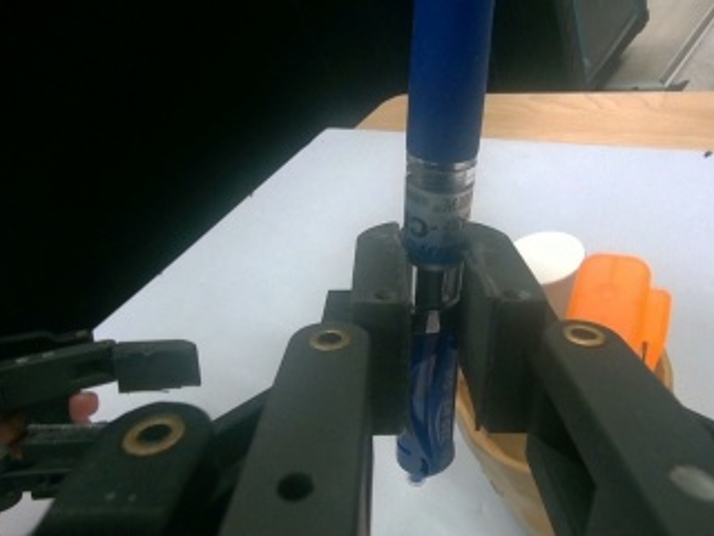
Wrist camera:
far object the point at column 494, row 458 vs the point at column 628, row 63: The point at column 628, row 63.
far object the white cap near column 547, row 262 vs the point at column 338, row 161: The point at column 338, row 161.
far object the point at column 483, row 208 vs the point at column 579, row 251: The point at column 483, row 208.
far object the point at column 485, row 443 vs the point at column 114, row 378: The point at column 114, row 378.
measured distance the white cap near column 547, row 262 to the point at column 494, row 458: 61 millimeters.
